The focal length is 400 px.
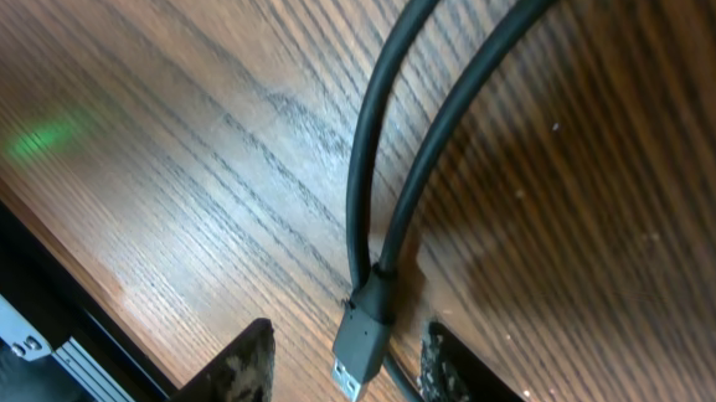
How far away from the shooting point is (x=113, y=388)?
224mm

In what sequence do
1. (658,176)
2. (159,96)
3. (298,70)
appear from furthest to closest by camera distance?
(159,96) → (298,70) → (658,176)

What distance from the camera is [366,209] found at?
3.88 inches

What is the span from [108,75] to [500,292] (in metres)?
0.126

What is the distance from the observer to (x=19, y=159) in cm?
17.3

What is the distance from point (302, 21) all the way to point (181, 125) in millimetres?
53

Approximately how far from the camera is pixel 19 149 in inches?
6.61

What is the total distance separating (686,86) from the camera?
61 millimetres

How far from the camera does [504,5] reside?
6.6cm

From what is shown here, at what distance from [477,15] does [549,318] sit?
68 millimetres

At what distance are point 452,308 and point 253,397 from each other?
0.174 ft

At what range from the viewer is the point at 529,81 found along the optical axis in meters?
0.070

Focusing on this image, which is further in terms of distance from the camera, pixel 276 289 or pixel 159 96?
pixel 276 289

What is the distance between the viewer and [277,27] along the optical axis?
86 mm

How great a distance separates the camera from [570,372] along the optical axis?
99mm

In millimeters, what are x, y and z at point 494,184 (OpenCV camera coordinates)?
(28, -3, 83)

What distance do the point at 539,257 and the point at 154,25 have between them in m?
0.108

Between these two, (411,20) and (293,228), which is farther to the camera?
(293,228)

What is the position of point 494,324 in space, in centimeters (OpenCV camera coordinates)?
(3.4, 3.1, 10.2)

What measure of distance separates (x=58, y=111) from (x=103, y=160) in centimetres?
2.3

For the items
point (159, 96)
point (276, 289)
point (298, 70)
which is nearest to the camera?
point (298, 70)

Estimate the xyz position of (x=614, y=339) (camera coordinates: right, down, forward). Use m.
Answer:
(0.057, 0.031, 0.089)

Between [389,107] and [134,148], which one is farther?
[134,148]
